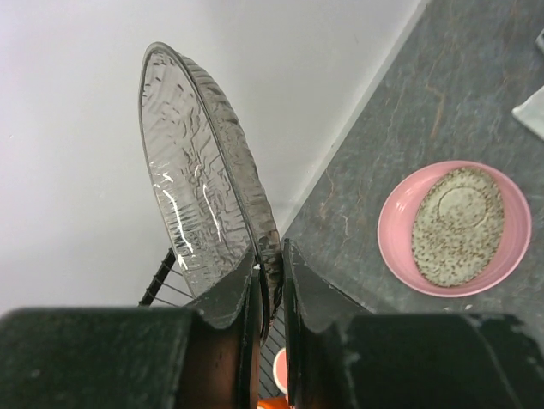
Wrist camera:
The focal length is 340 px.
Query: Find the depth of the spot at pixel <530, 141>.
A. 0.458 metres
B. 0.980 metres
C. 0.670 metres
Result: A
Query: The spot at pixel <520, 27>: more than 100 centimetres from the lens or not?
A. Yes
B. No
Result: B
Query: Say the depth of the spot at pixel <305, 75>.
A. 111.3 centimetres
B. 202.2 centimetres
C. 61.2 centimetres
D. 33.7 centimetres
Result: C
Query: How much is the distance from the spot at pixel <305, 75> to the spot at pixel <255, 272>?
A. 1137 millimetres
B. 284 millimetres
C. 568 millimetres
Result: C
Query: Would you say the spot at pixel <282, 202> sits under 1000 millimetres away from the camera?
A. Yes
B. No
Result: A
